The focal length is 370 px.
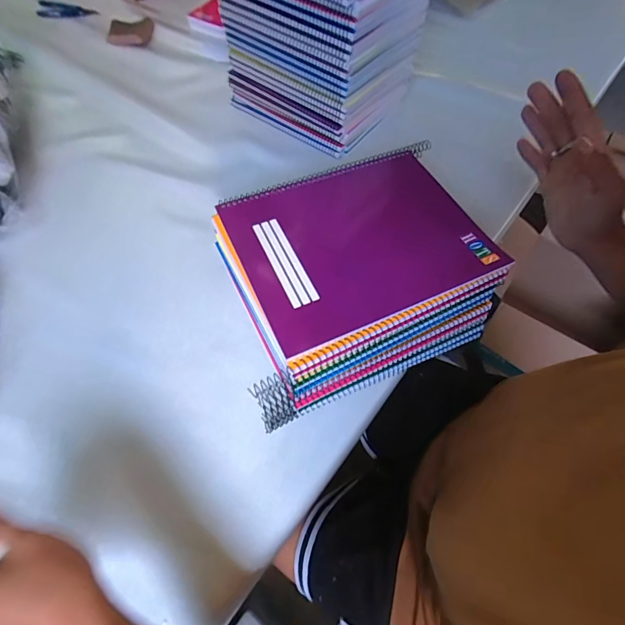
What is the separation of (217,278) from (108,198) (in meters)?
0.243

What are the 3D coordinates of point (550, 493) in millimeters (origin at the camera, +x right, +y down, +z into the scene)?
(148, 112, 222)

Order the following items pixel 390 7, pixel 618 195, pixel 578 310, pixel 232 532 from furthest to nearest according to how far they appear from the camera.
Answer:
1. pixel 578 310
2. pixel 390 7
3. pixel 232 532
4. pixel 618 195

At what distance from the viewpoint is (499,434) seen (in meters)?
0.310

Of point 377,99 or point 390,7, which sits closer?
point 390,7

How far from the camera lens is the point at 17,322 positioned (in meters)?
0.463

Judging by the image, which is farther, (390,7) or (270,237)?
(390,7)

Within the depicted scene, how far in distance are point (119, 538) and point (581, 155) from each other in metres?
0.511

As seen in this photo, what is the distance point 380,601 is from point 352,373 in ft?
0.950

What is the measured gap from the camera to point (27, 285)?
0.489 meters

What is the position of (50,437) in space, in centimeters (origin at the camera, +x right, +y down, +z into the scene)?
(-27.3, 13.1, 39.4)

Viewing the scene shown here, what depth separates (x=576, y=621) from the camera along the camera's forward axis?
0.536ft

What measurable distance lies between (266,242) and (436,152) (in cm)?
42.1

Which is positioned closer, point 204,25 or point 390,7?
point 390,7

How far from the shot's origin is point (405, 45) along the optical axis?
0.598 m

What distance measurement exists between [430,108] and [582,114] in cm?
44.9

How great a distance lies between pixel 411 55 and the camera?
2.090ft

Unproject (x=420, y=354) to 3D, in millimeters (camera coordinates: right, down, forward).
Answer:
(125, 49, 419)

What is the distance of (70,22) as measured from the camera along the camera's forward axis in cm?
81.3

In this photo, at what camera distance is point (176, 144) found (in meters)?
0.656

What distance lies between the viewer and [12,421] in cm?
40.1

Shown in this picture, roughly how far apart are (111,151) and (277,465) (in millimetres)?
583

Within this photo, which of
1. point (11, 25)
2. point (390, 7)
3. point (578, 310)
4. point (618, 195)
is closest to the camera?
point (618, 195)
